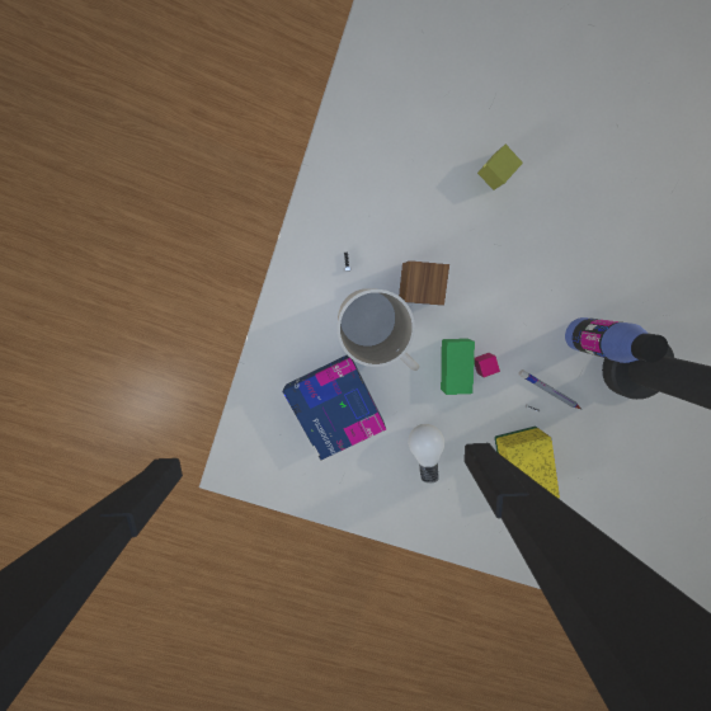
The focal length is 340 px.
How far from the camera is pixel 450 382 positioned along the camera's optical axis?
17.97 inches

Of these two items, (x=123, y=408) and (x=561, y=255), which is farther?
(x=123, y=408)

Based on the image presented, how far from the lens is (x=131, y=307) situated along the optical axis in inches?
40.34

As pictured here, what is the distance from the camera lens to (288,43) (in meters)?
0.908

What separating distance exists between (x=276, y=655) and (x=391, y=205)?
5.316ft

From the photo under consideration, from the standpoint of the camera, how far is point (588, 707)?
141.9cm

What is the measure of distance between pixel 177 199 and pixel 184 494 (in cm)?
92.7

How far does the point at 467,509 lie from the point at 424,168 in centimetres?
48.6

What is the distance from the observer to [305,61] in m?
0.918

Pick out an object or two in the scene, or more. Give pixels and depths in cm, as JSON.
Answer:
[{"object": "bulb", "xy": [427, 450], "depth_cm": 44.9}, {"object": "box", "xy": [334, 406], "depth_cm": 44.8}, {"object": "bottle", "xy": [615, 340], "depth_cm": 39.3}, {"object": "block", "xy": [457, 366], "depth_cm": 45.2}, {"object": "mug", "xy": [376, 328], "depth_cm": 45.9}, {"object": "cube", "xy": [424, 282], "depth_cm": 40.6}]

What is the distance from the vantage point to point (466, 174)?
430 mm

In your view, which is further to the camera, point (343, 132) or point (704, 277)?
point (704, 277)

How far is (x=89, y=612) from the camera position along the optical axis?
122.6 centimetres

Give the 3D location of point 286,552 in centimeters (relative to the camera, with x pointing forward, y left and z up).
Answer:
(121.3, 24.4, -69.7)

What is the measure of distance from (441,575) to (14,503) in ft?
4.852

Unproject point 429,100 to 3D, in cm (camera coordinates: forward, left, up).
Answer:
(41.2, -8.9, 30.5)

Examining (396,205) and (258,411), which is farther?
(258,411)

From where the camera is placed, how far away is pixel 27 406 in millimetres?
1070
